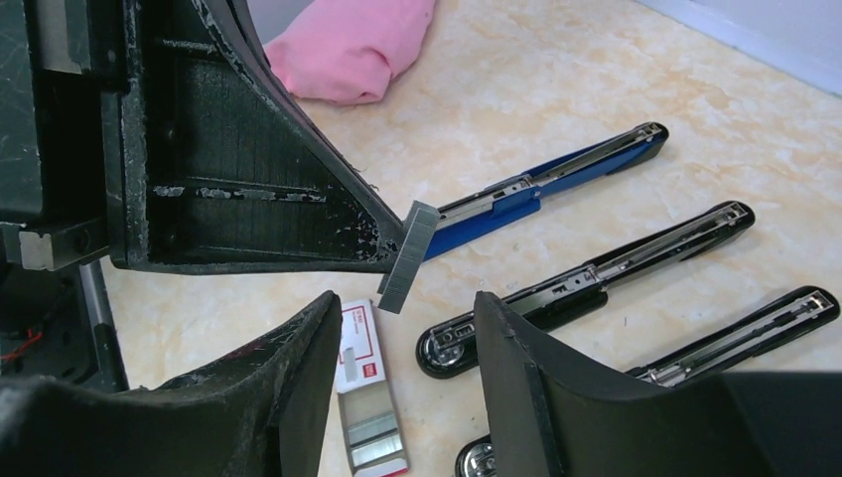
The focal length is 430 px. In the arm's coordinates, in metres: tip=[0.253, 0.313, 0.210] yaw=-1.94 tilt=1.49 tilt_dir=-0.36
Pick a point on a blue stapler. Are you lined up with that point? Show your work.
Blue stapler: at (506, 201)
Where the gripper would land if lowered straight down: (409, 300)
Offset right in the picture ~ 0.064 m
Offset up in the picture ~ 0.179 m
Picture right, in the arm's axes = (cos(yaw), sin(yaw)) = (cos(-1.94), sin(-1.94)) = (-0.361, -0.933)
Picture up, in the arm's axes = (-sin(yaw), cos(yaw)) = (0.933, -0.361)
Move = offset right * picture right + offset up * picture up = 0.064 * (-0.361, -0.933) + 0.179 * (0.933, -0.361) = (0.144, -0.124) m
Goal = tip + move = (0.253, 0.313) + (0.144, -0.124) = (0.397, 0.189) m
Length of the move = sqrt(0.144**2 + (-0.124)**2) = 0.190 m
Lined up (within 0.02 m)? 0.190 >= 0.02, so no
